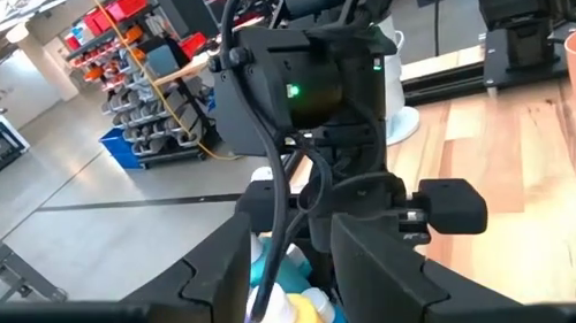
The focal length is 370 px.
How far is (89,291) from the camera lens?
7.418ft

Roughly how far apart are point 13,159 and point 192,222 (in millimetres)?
4634

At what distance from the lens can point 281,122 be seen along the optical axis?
0.211 metres

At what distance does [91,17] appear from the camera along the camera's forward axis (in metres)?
2.655

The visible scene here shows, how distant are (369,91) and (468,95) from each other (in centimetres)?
42.2

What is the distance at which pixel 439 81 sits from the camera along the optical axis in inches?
26.46

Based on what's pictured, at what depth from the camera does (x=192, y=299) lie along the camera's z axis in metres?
0.059

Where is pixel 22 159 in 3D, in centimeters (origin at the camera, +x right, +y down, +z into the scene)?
(-410.5, -3.6, 541.8)

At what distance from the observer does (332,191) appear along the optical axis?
0.251 metres

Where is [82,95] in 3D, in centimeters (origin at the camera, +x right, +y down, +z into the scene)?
(-322.5, -102.9, 559.9)

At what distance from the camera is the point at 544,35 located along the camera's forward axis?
54.9 centimetres

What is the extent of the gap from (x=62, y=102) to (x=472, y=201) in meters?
6.470

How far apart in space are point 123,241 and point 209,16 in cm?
355.6

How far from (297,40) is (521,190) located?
13.15 inches

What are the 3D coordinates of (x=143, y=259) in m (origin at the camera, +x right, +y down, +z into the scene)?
(-0.923, 0.625, 2.295)

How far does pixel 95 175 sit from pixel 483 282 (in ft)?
14.743

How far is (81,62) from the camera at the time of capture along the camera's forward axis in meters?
3.069

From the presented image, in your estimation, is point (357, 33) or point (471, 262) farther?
point (471, 262)

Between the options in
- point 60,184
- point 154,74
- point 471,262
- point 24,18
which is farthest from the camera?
point 24,18

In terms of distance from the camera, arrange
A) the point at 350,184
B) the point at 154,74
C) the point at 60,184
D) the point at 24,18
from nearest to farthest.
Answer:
the point at 350,184
the point at 154,74
the point at 60,184
the point at 24,18

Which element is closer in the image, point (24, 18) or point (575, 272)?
point (575, 272)

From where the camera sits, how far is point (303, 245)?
31.9 cm
